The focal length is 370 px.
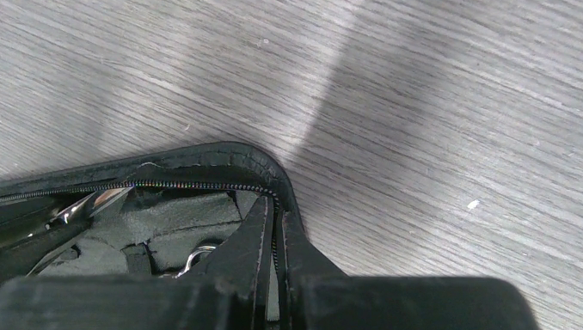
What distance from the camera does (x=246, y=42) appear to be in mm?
134

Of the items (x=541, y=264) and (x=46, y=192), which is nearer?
(x=541, y=264)

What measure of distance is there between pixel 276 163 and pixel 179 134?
0.145ft

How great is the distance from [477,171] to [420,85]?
1.40 inches

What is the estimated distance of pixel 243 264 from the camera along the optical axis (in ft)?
0.285

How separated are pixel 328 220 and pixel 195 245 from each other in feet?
0.215

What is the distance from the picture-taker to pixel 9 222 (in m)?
0.142

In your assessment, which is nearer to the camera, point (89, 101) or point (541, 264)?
point (541, 264)

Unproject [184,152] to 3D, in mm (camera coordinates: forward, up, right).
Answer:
(158, 5, -46)

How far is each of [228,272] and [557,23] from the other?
0.113m

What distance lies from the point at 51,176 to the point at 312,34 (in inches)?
5.99

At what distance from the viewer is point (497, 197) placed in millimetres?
129

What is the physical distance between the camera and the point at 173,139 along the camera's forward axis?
0.519 ft

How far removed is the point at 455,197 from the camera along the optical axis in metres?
0.133

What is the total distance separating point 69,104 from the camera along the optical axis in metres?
0.168

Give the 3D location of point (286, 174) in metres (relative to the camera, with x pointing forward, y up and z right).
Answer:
(0.149, -0.004, -0.002)

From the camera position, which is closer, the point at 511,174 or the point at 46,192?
the point at 511,174

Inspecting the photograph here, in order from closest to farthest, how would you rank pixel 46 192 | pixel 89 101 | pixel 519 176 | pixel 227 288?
1. pixel 227 288
2. pixel 519 176
3. pixel 89 101
4. pixel 46 192

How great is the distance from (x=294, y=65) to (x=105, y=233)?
0.131 meters

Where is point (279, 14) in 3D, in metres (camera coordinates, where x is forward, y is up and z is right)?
(0.128, 0.051, -0.004)

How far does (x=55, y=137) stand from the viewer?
0.177 metres

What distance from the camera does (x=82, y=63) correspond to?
0.516ft

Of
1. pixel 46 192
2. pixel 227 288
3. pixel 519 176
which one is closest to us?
pixel 227 288
